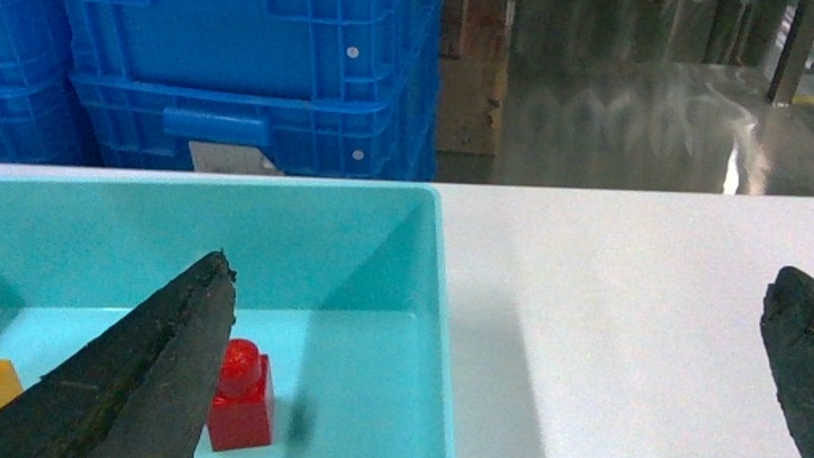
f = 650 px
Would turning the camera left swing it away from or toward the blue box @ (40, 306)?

toward

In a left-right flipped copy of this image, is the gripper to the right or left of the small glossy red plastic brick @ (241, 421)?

left

